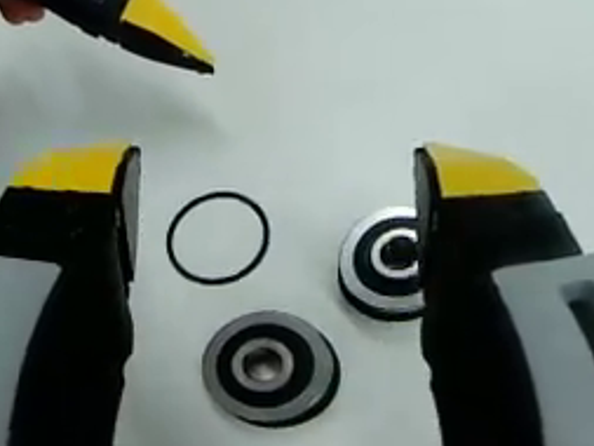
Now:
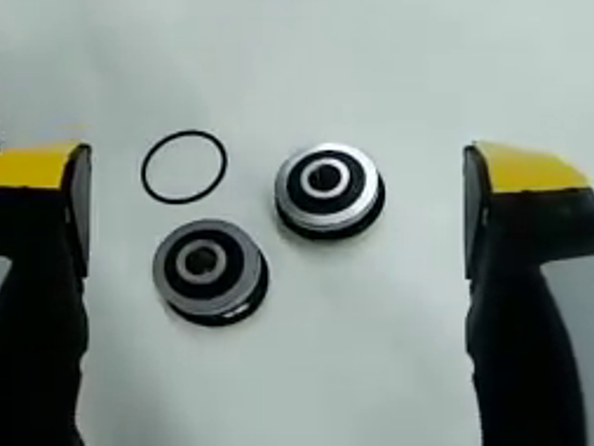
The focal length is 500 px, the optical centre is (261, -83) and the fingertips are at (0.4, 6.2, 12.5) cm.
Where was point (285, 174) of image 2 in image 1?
[350, 250]
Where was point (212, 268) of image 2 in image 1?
[277, 373]
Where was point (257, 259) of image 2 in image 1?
[327, 355]
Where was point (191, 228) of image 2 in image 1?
[244, 323]
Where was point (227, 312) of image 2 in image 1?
[294, 415]
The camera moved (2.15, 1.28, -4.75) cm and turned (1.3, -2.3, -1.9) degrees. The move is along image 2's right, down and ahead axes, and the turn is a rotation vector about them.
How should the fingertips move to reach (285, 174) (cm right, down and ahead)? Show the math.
In image 1: (350, 250)
Lens distortion: too large to triangulate
Estimated depth ≈ 18.2 cm
Right of the camera ≈ 1.0 cm
Down from the camera ≈ 10.3 cm
From the fingertips = (right, down, depth) − fingertips = (1.0, 10.3, 18.2) − (0.4, 6.2, 12.5) = (0.6, 4.1, 5.7) cm
Would closing now pinch that exact spot? no
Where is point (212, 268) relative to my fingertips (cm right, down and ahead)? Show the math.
In image 1: (277, 373)
Lens distortion: too large to triangulate
Estimated depth ≈ 14.7 cm
Right of the camera ≈ -1.8 cm
Down from the camera ≈ 12.6 cm
From the fingertips = (right, down, depth) − fingertips = (-1.8, 12.6, 14.7) − (0.4, 6.2, 12.5) = (-2.2, 6.4, 2.2) cm
Would closing now pinch that exact spot? no
